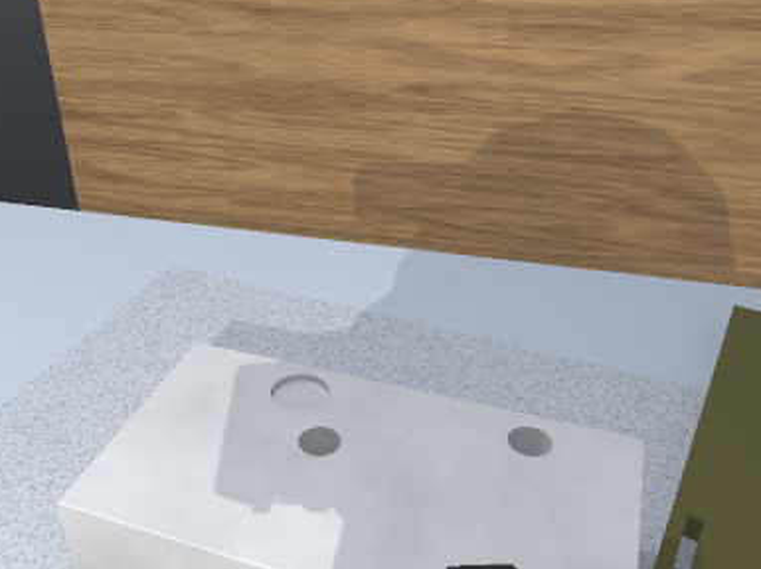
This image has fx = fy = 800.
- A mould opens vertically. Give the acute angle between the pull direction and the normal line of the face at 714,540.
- ~0 deg
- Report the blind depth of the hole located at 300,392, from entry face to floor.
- ~0.3 cm
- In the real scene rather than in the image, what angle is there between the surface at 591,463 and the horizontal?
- ~0 deg
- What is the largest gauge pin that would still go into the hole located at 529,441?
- ~1.5 cm
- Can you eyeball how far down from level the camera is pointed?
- ~31 deg
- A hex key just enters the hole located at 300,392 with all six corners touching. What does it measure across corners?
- ~2.2 cm
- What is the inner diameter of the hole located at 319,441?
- ~1.5 cm
